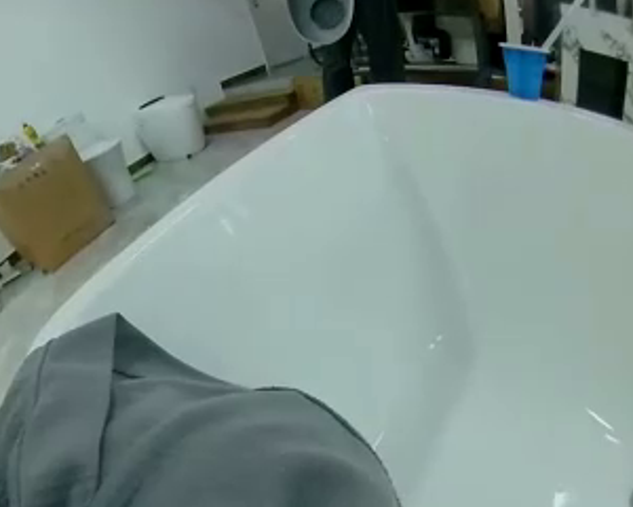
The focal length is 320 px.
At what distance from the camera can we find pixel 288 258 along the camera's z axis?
1.253ft

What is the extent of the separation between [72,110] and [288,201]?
2649 millimetres

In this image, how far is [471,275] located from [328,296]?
32.0cm

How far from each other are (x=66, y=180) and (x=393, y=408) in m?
1.93

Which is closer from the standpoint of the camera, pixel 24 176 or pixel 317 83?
pixel 24 176

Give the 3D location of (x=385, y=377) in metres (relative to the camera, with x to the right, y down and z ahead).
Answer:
(0.120, 0.191, 0.521)

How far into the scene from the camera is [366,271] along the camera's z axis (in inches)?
19.67

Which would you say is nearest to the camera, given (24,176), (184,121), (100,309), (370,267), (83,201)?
(100,309)

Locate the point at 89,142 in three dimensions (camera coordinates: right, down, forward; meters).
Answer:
(-1.588, -0.977, 2.093)

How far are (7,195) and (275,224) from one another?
5.672 ft

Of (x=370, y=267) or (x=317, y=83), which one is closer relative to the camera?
(x=370, y=267)

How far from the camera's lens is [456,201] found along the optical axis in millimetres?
587

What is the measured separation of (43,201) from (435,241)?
6.039 feet

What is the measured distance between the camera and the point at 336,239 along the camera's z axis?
45.7 centimetres

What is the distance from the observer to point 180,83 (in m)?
2.96

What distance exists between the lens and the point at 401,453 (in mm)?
485

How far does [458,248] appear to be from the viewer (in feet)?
1.99

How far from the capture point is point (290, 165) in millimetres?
412

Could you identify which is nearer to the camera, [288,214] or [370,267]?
[288,214]

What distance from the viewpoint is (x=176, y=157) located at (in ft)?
8.58

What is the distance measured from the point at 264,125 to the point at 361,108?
7.990 feet

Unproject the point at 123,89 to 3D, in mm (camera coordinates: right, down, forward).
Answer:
(-1457, -1518, 2434)

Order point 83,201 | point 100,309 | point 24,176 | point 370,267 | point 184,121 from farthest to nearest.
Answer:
point 184,121 > point 83,201 > point 24,176 > point 370,267 > point 100,309
